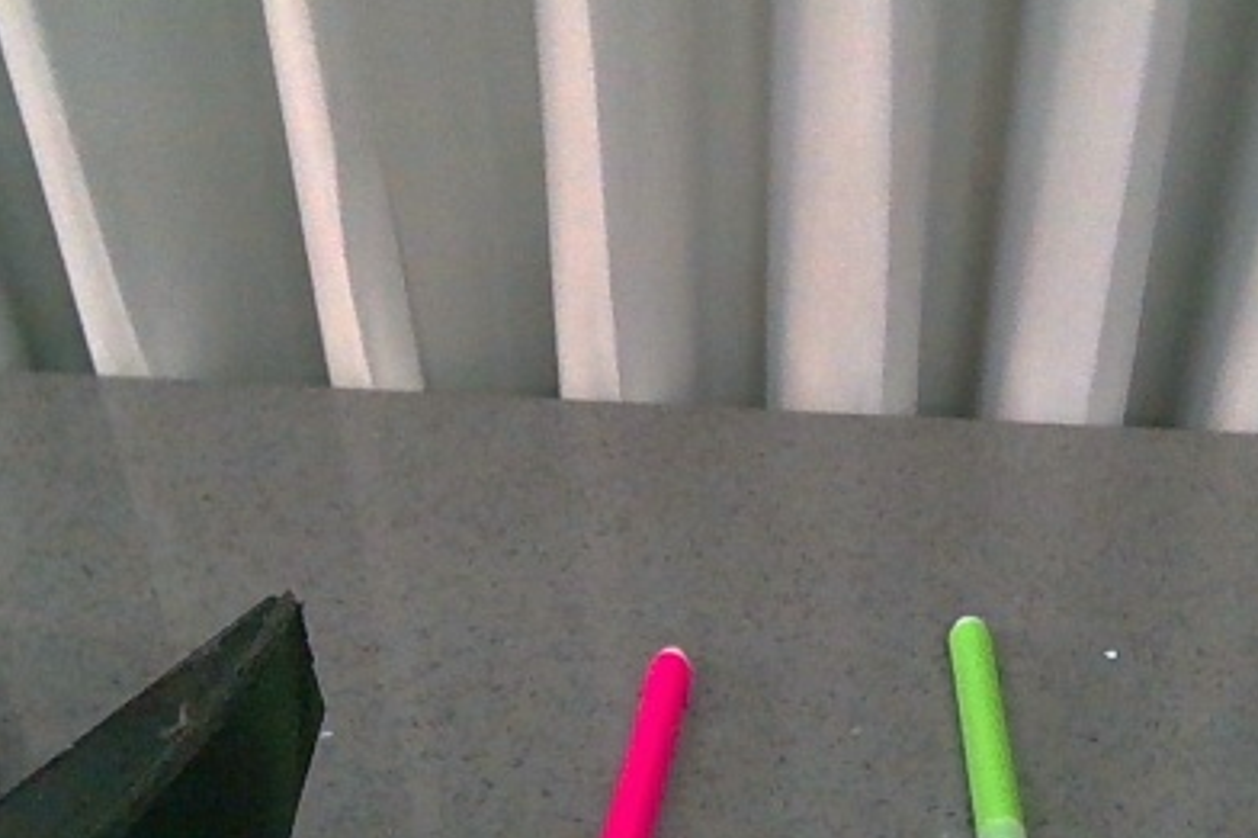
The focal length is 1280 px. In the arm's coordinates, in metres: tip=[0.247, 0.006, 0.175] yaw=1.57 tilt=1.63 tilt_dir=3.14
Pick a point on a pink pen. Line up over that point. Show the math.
Pink pen: at (659, 720)
Where the gripper would land: below the image
Gap right in the image ~ -0.034 m
Gap up in the image ~ 0.258 m
Image right, in the arm's axes = (cos(yaw), sin(yaw)) = (cos(1.57), sin(1.57)) = (0.001, 1.000)
Image up, in the arm's axes = (-sin(yaw), cos(yaw)) = (-1.000, 0.001)
Move = gap right * image right + gap up * image up = -0.034 * (0.001, 1.000) + 0.258 * (-1.000, 0.001) = (-0.258, -0.034) m
Goal = tip + move = (0.247, 0.006) + (-0.258, -0.034) = (-0.011, -0.028) m
Length of the move = sqrt((-0.258)**2 + (-0.034)**2) = 0.260 m
Lined up already (within 0.02 m)? 0.260 >= 0.02, so no
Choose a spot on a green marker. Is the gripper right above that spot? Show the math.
Green marker: at (986, 746)
Where the gripper would land: below the image
Gap right in the image ~ 0.077 m
Gap up in the image ~ 0.246 m
Image right, in the arm's axes = (cos(yaw), sin(yaw)) = (cos(1.57), sin(1.57)) = (0.001, 1.000)
Image up, in the arm's axes = (-sin(yaw), cos(yaw)) = (-1.000, 0.001)
Move = gap right * image right + gap up * image up = 0.077 * (0.001, 1.000) + 0.246 * (-1.000, 0.001) = (-0.246, 0.077) m
Goal = tip + move = (0.247, 0.006) + (-0.246, 0.077) = (0.001, 0.083) m
Length of the move = sqrt((-0.246)**2 + 0.077**2) = 0.258 m
Lined up (within 0.02 m)? 0.258 >= 0.02, so no
